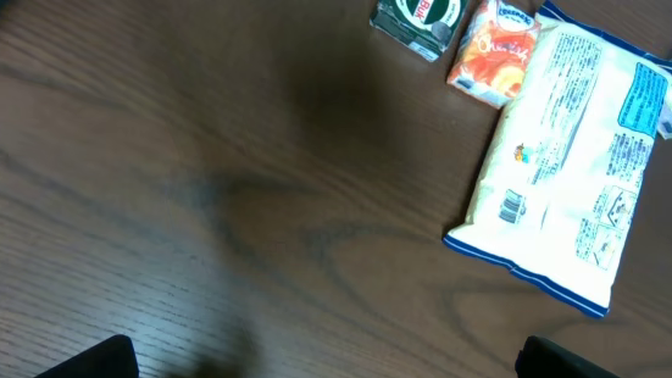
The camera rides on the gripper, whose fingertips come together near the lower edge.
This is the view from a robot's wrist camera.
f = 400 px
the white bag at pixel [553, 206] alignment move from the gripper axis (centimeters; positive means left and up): -17.3, -4.8
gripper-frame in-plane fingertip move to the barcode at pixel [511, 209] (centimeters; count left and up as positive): -14.1, -5.0
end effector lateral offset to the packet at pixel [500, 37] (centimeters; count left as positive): -13.6
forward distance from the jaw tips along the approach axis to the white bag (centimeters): 19.9
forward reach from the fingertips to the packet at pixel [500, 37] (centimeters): 26.2
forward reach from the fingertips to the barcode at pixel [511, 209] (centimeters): 19.8
